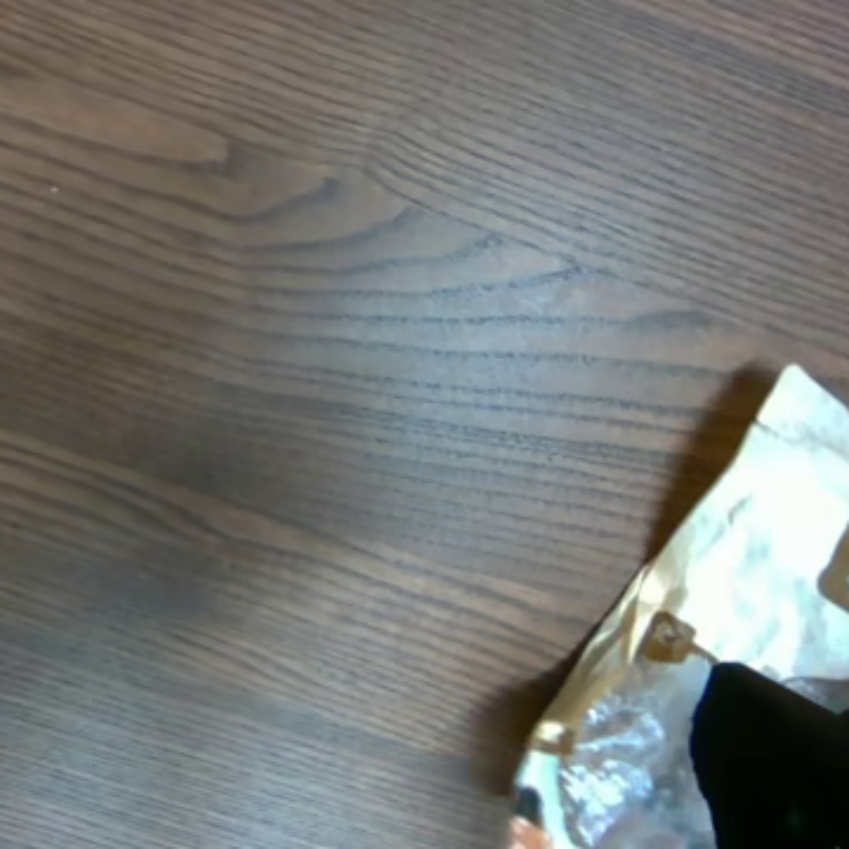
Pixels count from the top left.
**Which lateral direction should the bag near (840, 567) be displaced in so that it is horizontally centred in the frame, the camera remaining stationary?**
left

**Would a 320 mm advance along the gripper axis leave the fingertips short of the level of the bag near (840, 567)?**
no

